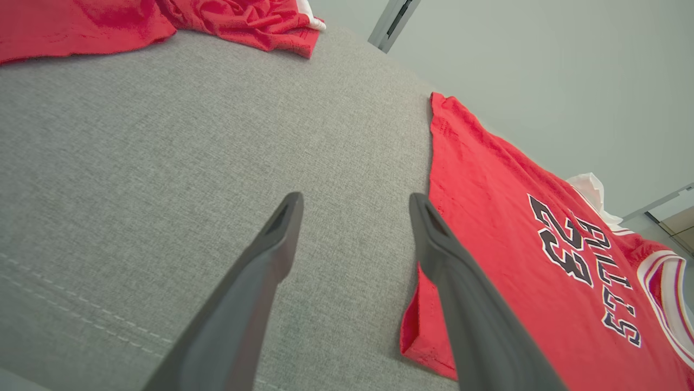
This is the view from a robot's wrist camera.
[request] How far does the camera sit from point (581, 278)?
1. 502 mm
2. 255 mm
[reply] 2
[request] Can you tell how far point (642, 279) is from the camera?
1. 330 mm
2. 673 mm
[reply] 1
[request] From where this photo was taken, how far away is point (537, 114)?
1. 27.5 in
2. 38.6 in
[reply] 1
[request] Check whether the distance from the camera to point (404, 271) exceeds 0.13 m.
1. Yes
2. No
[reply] 1
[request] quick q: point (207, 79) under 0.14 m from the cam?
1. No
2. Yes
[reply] 1
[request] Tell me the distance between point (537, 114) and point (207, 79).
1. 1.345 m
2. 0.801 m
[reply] 2
